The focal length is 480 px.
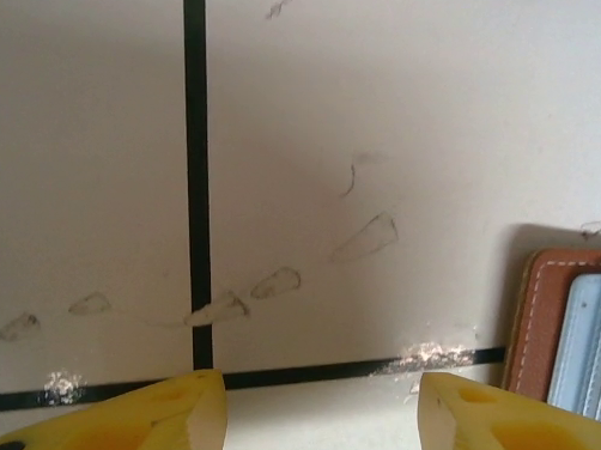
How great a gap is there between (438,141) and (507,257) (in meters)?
0.033

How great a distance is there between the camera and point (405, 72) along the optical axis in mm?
96

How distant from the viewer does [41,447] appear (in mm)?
64

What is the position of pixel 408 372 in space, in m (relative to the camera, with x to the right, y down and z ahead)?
(0.025, 0.034, 0.108)

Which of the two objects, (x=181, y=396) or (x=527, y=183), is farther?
(x=527, y=183)

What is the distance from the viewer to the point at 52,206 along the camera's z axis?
8.7cm

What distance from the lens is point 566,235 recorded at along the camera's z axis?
0.363 feet

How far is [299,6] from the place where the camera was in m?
0.089

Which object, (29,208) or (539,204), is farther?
(539,204)

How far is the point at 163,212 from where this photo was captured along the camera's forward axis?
0.300 ft

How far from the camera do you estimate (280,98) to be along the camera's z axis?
0.092 meters

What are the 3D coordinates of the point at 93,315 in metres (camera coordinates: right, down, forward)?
(-0.040, 0.017, 0.092)

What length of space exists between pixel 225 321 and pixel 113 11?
62mm

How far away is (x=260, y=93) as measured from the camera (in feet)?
0.298

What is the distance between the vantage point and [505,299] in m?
0.110

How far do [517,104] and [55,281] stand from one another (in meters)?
0.101

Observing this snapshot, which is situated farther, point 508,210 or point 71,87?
point 508,210

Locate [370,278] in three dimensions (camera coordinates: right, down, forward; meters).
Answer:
(0.015, 0.012, 0.102)

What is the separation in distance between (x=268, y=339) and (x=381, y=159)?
0.044 meters

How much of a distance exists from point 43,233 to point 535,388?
0.111 metres

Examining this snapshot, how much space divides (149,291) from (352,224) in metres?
0.043
